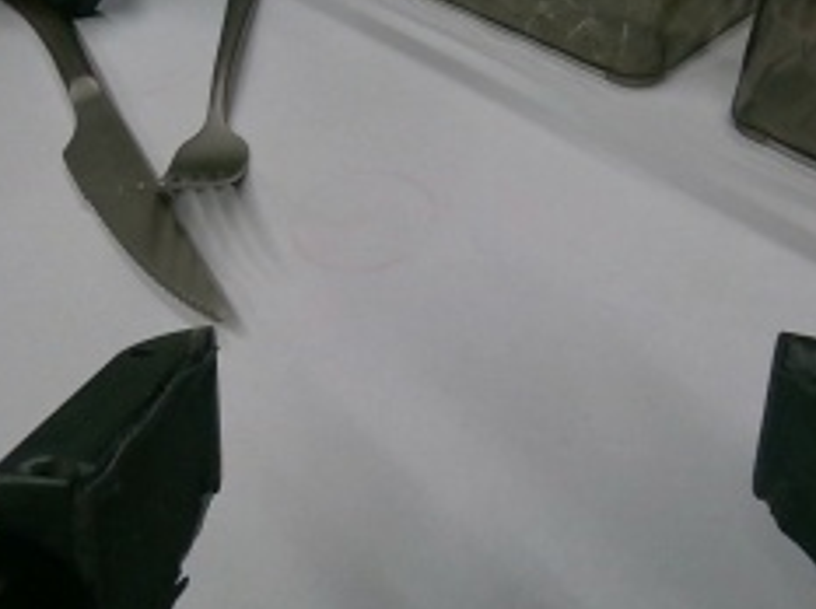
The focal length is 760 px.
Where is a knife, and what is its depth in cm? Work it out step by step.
Pixel: (110, 169)
Endpoints: (71, 174), (132, 139)
Size in the image = sqrt((132 - 71)**2 + (174 - 139)**2) = 70 px
Physical size ~ 2.1 cm
Distance from the camera = focal length * physical size / size in the image = 760 * 2.1 / 70 = 22.8 cm
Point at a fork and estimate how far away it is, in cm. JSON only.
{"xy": [208, 166], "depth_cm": 22.5}
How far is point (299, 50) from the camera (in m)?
0.27
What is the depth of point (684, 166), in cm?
20.6
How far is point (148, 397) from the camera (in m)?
0.07
